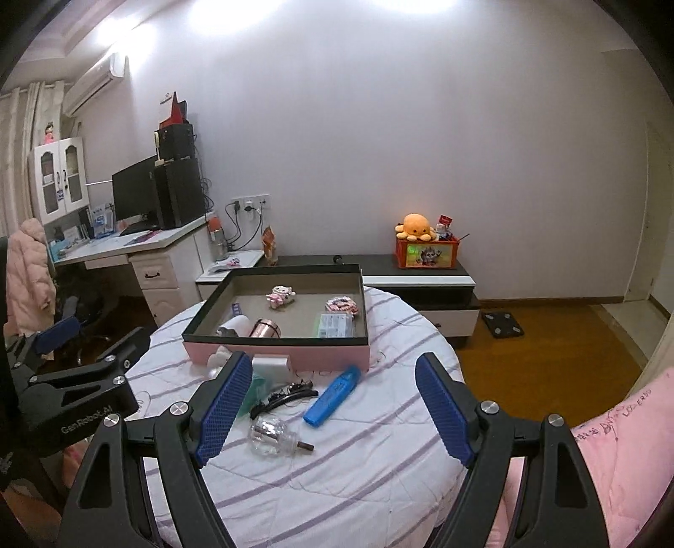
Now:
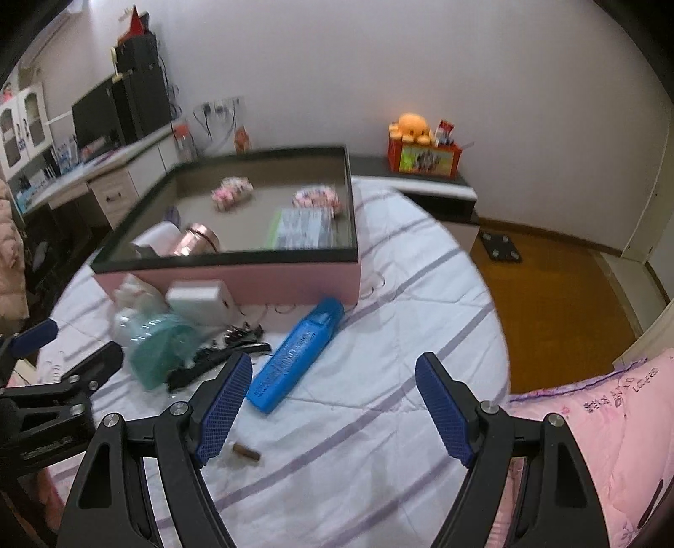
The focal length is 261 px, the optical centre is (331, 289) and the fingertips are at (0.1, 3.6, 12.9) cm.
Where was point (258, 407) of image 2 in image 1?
[311, 423]
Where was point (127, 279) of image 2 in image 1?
[220, 349]
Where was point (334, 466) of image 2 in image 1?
[355, 453]
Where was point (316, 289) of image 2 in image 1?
[344, 361]
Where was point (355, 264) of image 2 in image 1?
[366, 347]
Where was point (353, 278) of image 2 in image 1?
[366, 355]
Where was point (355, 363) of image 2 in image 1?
[367, 400]
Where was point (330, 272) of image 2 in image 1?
[352, 352]
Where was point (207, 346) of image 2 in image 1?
[277, 392]
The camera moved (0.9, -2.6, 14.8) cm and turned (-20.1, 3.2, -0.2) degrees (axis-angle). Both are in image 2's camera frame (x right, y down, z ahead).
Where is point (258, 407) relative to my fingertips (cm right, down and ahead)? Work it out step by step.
Same point in image 1: (311, 423)
Lens distortion: too large to triangulate
Depth ≈ 15.0 cm
Right of the camera ≈ -4.7 cm
Down from the camera ≈ 7.6 cm
From the fingertips = (right, down, depth) − fingertips = (-4.7, 7.6, 15.0) − (0.1, 3.6, 12.9) = (-4.8, 4.0, 2.1) cm
Would the fingertips close on that exact spot? no
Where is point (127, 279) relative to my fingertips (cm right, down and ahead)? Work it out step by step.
Same point in image 1: (220, 349)
Lens distortion: too large to triangulate
Depth ≈ 18.0 cm
Right of the camera ≈ -18.3 cm
Down from the camera ≈ -0.9 cm
From the fingertips = (right, down, depth) − fingertips = (-18.3, -0.9, 18.0) − (0.1, 3.6, 12.9) = (-18.4, -4.5, 5.1) cm
Would the fingertips close on that exact spot? no
